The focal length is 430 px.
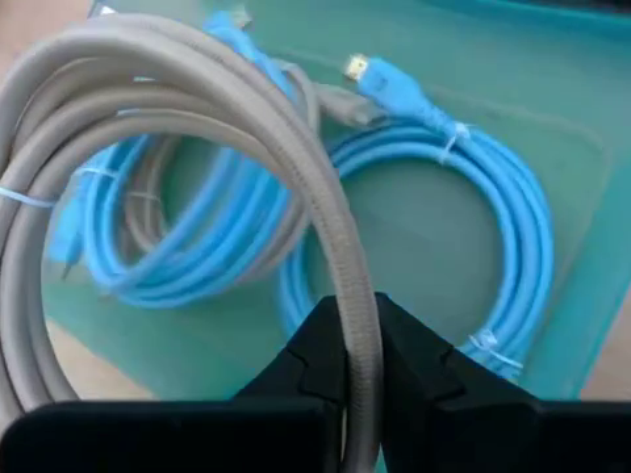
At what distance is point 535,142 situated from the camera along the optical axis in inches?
7.50

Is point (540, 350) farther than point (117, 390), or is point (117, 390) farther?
point (117, 390)

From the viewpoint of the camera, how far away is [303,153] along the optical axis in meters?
0.079

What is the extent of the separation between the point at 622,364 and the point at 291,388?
0.170m

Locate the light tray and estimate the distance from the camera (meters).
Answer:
(623, 145), 0.179 meters

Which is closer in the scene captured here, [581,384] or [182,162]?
[581,384]

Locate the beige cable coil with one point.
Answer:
(150,197)

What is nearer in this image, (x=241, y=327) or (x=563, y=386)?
(x=563, y=386)

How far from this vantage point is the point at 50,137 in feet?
0.360

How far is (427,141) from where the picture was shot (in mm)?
194

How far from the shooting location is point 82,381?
256mm

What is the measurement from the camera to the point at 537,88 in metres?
0.193

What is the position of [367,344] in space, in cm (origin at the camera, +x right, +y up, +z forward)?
(1.0, -2.0, 7.9)

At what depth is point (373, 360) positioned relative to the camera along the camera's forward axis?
0.260 ft

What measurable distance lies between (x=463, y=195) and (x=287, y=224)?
0.273 feet

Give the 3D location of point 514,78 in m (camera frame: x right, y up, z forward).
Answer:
(0.092, 0.073, 0.197)

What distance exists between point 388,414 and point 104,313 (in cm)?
23.0

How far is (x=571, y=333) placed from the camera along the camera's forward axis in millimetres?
176

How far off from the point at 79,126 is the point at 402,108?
5.25 inches
